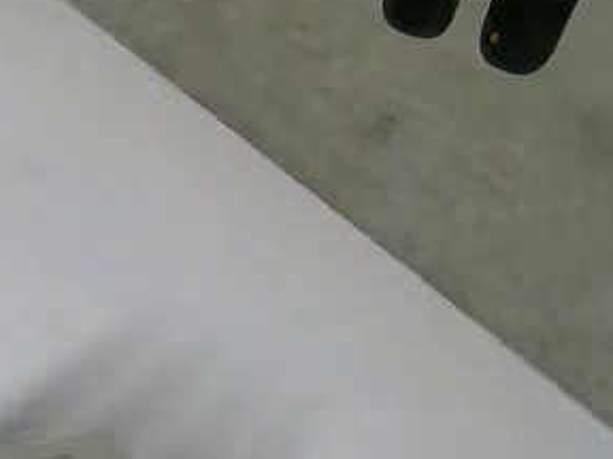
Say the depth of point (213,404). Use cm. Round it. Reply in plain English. The depth of point (213,404) is 42 cm.
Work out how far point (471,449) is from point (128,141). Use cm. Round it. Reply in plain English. The vector from point (471,449) to point (128,141) has a length of 29 cm.
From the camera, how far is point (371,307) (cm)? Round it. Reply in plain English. Seen from the camera, point (371,307) lies at a depth of 58 cm.
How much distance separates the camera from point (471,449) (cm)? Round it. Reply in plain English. In camera coordinates, point (471,449) has a depth of 51 cm.
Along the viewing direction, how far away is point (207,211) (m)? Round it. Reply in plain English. From the lens, point (207,211) is about 0.55 m away.
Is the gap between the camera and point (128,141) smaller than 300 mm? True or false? False
